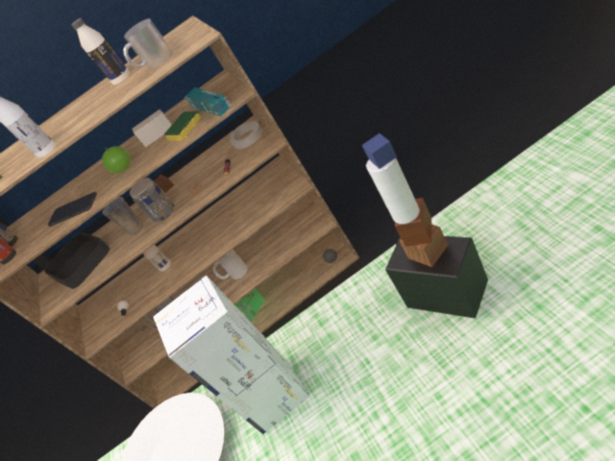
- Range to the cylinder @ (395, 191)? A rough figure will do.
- 0.55 m
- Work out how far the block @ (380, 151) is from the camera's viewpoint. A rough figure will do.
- 0.52 m
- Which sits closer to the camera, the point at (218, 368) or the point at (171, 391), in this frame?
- The point at (218, 368)
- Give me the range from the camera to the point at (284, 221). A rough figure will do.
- 1.97 m
